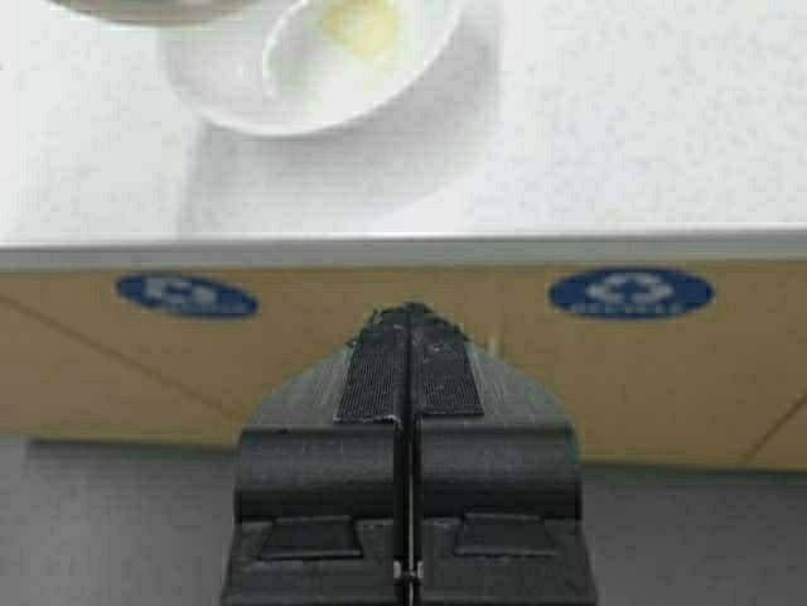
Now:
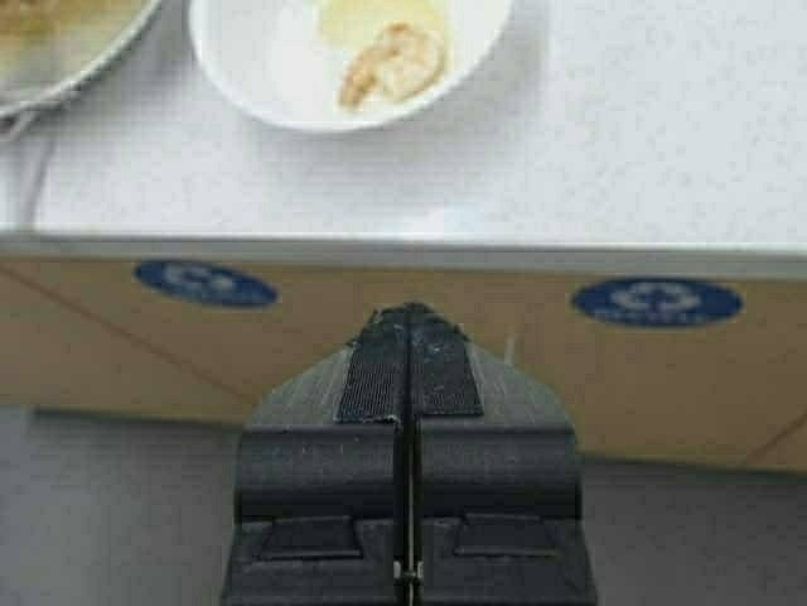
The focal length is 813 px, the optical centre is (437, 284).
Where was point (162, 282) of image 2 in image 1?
[142, 296]
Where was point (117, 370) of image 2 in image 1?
[109, 393]
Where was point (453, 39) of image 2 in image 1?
[415, 41]
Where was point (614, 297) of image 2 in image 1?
[589, 290]
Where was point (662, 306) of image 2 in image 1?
[636, 297]
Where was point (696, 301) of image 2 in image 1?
[668, 291]
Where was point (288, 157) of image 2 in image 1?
[258, 162]
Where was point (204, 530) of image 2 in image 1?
[204, 555]
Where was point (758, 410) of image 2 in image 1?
[745, 404]
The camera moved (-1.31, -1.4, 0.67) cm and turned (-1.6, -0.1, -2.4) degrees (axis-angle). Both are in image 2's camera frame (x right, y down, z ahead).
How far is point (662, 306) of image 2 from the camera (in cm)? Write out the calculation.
Same point in image 1: (636, 297)
Lens distortion: small
Without the rotation = (636, 297) rotated by (1.6, 0.1, 2.4) degrees = (637, 283)
Parallax in x = 637 - 662 = -25 px
Pixels from centre = 637 - 437 = 200 px
Depth = (focal length × move right - pixels from centre × move ahead) / parallax = (813 × (-1.31) - 200 × 0.67) / (-25) = (-1065.03 - 134) / (-25) = -1199.03 / (-25) = 48.0 cm
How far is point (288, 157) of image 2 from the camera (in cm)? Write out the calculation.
Same point in image 1: (258, 162)
Lens distortion: small
Without the rotation = (258, 162) rotated by (1.6, 0.1, 2.4) degrees = (264, 131)
Parallax in y = 131 - 157 = -26 px
Pixels from centre = 131 - 284 = -153 px
Depth = (focal length × move down - pixels from centre × move ahead) / parallax = (813 × (-1.4) - (-153) × 0.67) / (-26) = (-1138.2 - (-102.51)) / (-26) = -1035.69 / (-26) = 39.8 cm
